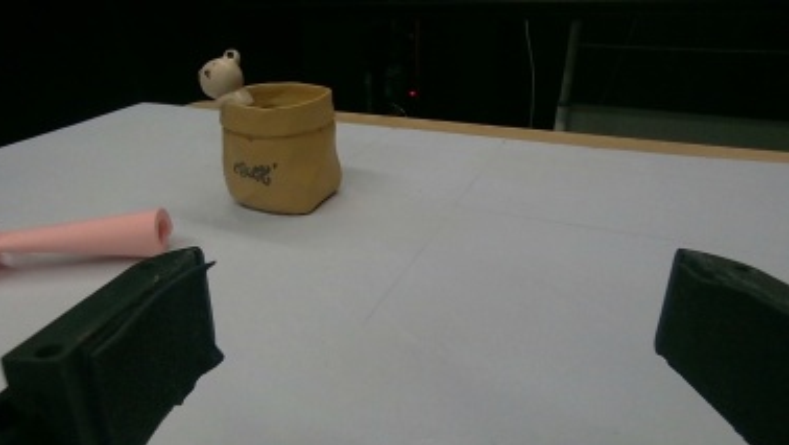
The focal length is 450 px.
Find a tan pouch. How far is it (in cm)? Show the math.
Pixel: (278, 149)
Endpoints: (224, 153), (335, 144)
Span in pixels = sqrt((335 - 224)**2 + (153 - 144)**2) = 111 px
True span ~ 7.6 cm
Depth = focal length * true span / span in pixels = 450 * 7.6 / 111 = 30.8 cm
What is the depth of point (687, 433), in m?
0.163
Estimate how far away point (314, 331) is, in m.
0.219
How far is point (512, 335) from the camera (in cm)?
21.0
